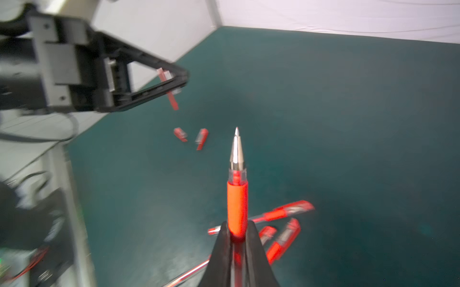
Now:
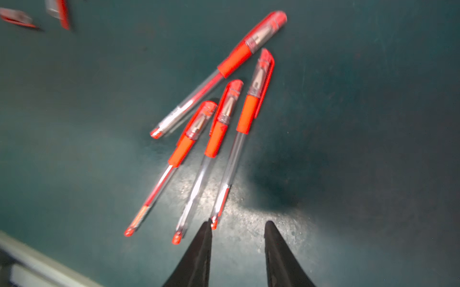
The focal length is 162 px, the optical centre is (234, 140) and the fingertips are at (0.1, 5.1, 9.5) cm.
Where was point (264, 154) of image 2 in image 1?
out of view
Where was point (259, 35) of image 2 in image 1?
[294, 208]
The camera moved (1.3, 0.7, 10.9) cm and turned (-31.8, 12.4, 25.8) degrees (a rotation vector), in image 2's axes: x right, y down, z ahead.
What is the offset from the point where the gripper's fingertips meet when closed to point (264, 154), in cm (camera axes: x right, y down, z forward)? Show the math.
In image 1: out of view, so can't triangulate
Depth by eye ~ 14.0 cm
Right of the camera = (x - centre x) * depth / focal length = (264 - 234) * 14.0 / 162 = 2.6 cm
Down from the camera = (y - centre y) * depth / focal length = (154 - 140) * 14.0 / 162 = 1.2 cm
From the fingertips = (right, down, depth) - fingertips = (2.6, 1.2, 14.0) - (0.1, 5.1, 9.5) = (2.5, -3.9, 4.5) cm
If I closed now, would that point be between the fingertips? no
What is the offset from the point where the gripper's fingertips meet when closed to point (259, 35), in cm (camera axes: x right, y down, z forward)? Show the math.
In image 1: (294, 208)
Lens distortion: small, but non-square pixels can throw off triangulation
Depth by eye ~ 13.2 cm
Right of the camera ~ 2.0 cm
Down from the camera ~ -8.0 cm
From the fingertips = (right, down, depth) - fingertips = (2.0, -8.0, 13.2) - (0.1, 5.1, 9.5) = (1.9, -13.1, 3.7) cm
If I closed now, would that point be between the fingertips? no
